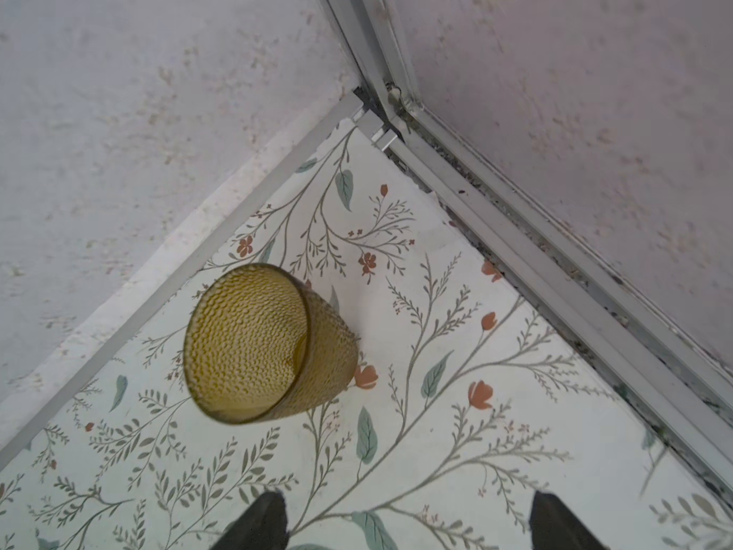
For the fingers to line up with the amber tumbler, the hand should shift 0.09 meters to the left.
Projected onto the approach axis, the distance from the fingertips to the amber tumbler comes to 0.13 meters.
